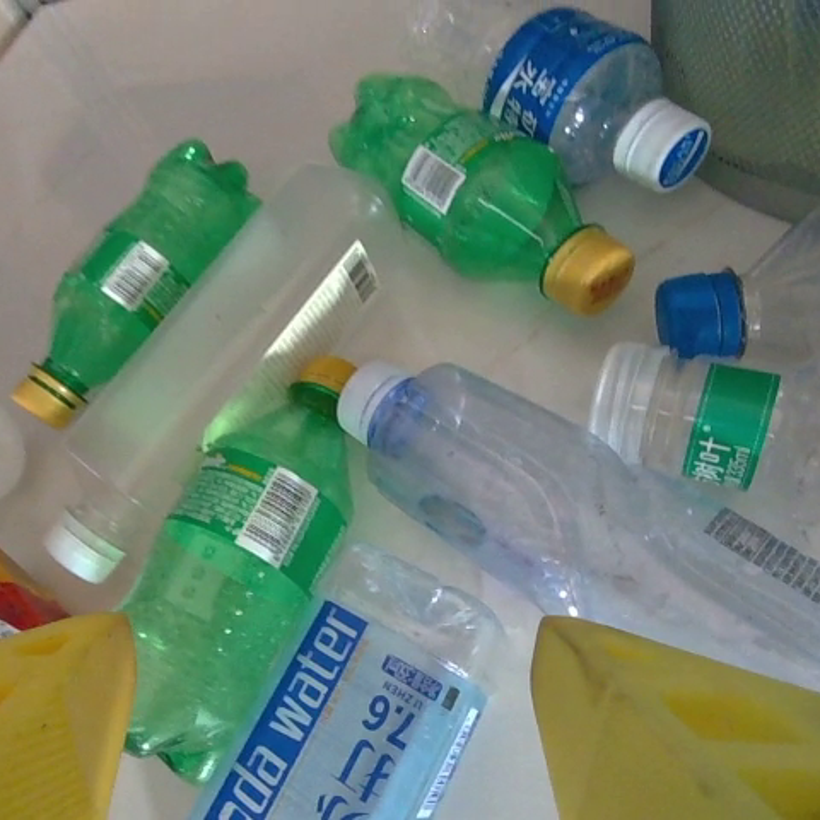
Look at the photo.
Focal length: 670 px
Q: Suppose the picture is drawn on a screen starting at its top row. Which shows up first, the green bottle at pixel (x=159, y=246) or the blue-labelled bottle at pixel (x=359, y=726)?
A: the green bottle
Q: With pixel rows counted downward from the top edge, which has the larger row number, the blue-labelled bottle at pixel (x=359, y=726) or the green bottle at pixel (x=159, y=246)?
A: the blue-labelled bottle
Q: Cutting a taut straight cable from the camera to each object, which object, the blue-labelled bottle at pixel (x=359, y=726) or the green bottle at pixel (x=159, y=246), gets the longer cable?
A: the green bottle
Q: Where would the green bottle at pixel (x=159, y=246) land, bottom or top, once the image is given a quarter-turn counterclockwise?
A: bottom
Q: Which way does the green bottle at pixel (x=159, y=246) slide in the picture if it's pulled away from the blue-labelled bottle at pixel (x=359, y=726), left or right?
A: left
